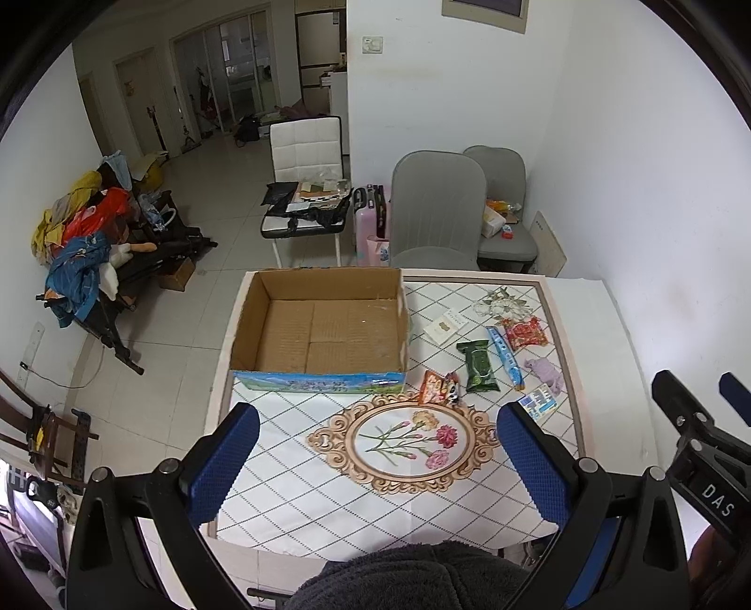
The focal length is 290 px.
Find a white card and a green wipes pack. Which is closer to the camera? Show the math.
White card: pixel (446, 327), depth: about 64.6 cm
Green wipes pack: pixel (478, 366), depth: about 55.6 cm
Comparison: 55.6 < 64.6
Closer to the camera: green wipes pack
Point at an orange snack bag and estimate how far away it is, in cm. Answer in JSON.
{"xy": [439, 386], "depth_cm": 53.1}
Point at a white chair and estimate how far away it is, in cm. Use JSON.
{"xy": [307, 148], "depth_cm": 131.0}
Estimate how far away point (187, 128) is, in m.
2.90
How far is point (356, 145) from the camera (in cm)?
124.2
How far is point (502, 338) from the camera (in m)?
0.62
